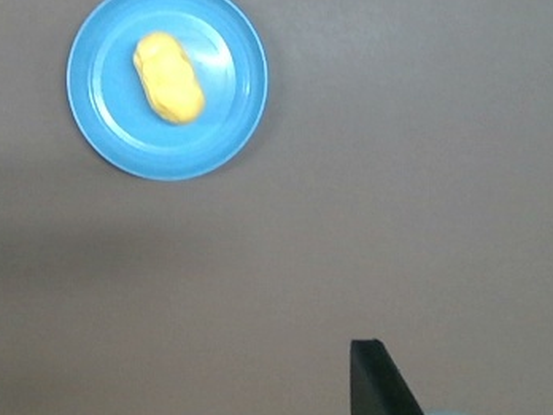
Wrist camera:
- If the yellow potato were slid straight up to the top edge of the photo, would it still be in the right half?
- No.
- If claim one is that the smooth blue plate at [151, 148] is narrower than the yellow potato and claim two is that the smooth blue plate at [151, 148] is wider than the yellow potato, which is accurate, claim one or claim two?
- Claim two.
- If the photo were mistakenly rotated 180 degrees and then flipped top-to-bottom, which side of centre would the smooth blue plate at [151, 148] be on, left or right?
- Right.
